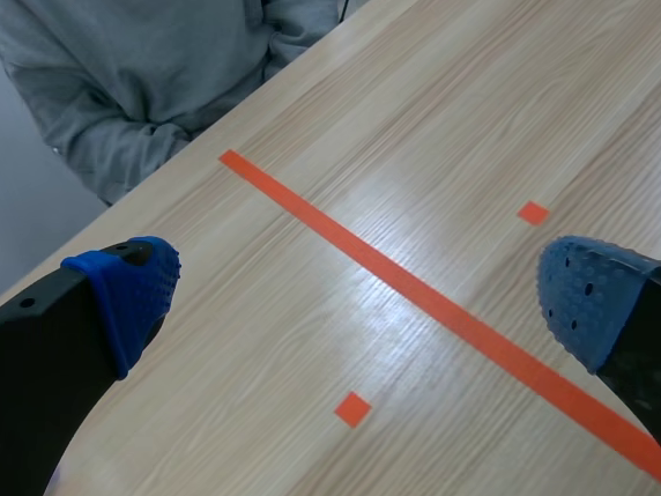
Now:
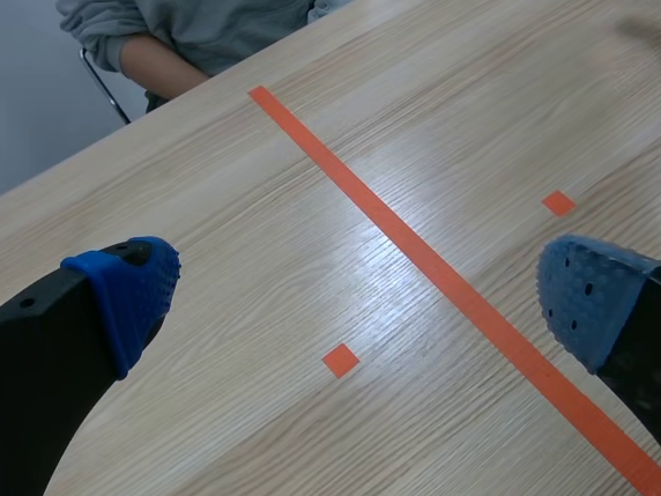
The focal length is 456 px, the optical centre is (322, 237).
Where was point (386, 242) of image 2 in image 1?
[376, 281]
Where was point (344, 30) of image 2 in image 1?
[300, 82]
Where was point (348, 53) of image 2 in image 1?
[307, 104]
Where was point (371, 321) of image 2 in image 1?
[376, 364]
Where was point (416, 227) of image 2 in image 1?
[402, 261]
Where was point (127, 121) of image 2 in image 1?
[110, 205]
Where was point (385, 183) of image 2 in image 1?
[364, 223]
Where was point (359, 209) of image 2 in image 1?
[345, 254]
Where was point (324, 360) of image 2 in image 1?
[336, 412]
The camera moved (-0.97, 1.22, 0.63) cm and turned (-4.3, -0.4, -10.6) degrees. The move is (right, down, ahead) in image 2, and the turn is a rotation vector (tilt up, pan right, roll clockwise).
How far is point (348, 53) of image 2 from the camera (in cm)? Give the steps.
In image 1: (307, 104)
Lens distortion: small
Corrected for the turn = (307, 104) rotated by (4.3, 0.4, 10.6) degrees = (338, 66)
Disparity in y = 66 − 53 = 13 px
Pixels from centre = 66 − 237 = -171 px
Depth = (focal length × move down − pixels from centre × move ahead) ÷ disparity = (456 × 1.22 − (-171) × 0.63) ÷ 13 = (556.32 − (-107.73)) ÷ 13 = 664.05 ÷ 13 = 51.1 cm
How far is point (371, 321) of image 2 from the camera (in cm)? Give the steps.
In image 1: (376, 364)
Lens distortion: small
Corrected for the turn = (376, 364) rotated by (4.3, 0.4, 10.6) degrees = (357, 336)
Disparity in y = 336 − 321 = 15 px
Pixels from centre = 336 − 237 = 99 px
Depth = (focal length × move down − pixels from centre × move ahead) ÷ disparity = (456 × 1.22 − 99 × 0.63) ÷ 15 = (556.32 − 62.37) ÷ 15 = 493.95 ÷ 15 = 32.9 cm
